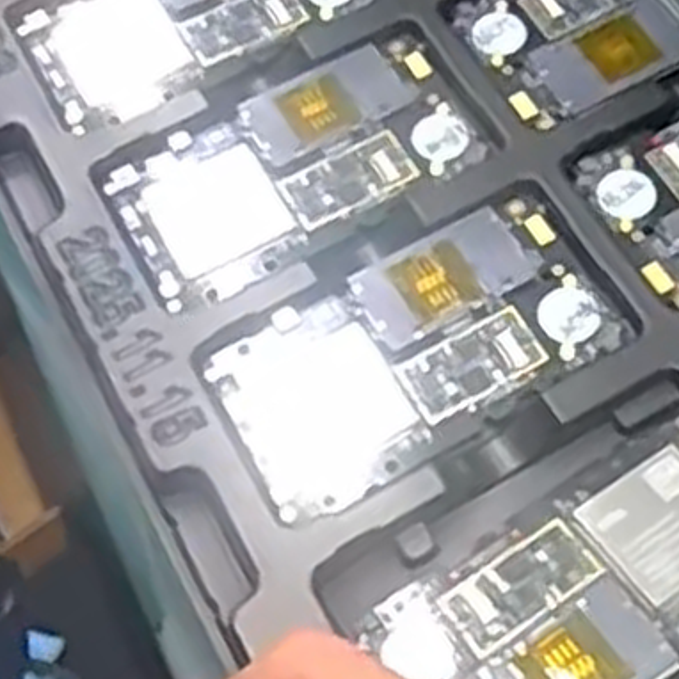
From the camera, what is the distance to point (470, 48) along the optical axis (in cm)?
47.8

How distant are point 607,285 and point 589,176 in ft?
0.137

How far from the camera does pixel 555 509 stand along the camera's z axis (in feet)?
1.319

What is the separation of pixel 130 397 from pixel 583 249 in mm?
156

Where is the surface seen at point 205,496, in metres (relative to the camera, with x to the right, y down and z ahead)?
(-0.040, 0.047, 0.401)

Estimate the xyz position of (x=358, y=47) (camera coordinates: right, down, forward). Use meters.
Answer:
(0.007, -0.109, 0.479)

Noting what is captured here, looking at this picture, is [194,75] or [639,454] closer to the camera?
[639,454]

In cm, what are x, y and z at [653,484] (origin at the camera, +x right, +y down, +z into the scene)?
(9.6, 4.4, 39.9)

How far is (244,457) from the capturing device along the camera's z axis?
0.409 meters

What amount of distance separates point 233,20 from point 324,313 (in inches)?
5.22

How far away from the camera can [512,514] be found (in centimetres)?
40.2

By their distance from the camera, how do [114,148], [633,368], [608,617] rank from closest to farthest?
1. [608,617]
2. [633,368]
3. [114,148]

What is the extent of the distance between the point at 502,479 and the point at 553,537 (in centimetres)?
2.4

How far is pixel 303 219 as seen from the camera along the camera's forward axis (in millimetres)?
451

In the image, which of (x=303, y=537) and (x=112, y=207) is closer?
(x=303, y=537)

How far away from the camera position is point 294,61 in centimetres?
48.0

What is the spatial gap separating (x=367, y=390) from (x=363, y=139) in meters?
0.097

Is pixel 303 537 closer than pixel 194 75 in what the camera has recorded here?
Yes

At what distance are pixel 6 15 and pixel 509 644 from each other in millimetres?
296

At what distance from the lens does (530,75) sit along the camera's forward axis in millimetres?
468

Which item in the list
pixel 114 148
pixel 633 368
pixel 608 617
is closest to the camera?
pixel 608 617

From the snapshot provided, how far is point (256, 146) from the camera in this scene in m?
0.464

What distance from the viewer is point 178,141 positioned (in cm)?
46.7
